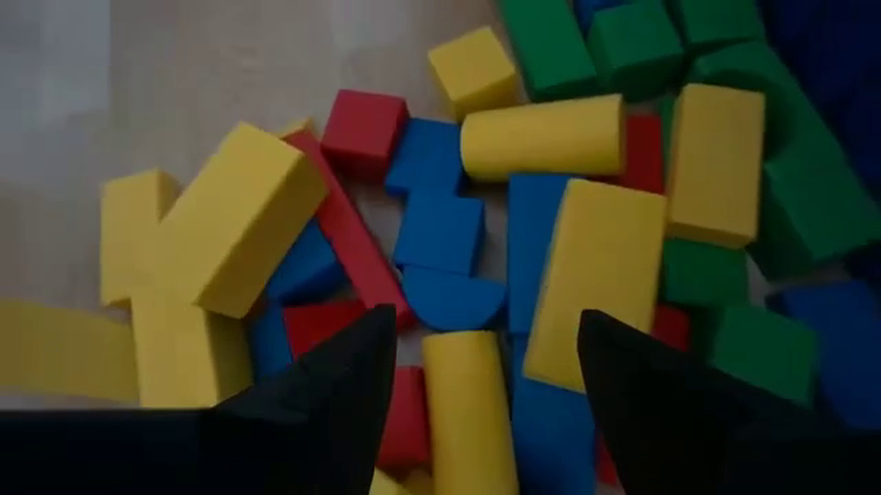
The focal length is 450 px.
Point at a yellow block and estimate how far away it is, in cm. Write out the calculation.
Position in the image: (720, 112)
Edges: (710, 242), (720, 87)
Span in pixels = sqrt((720 - 710)^2 + (242 - 87)^2) = 155 px
True span ≈ 6.1 cm
Depth = focal length * true span / span in pixels = 450 * 6.1 / 155 = 17.7 cm
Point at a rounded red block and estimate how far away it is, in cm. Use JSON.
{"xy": [405, 447], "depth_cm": 14.6}
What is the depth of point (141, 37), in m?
0.255
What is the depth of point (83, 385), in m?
0.175
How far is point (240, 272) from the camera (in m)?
0.149
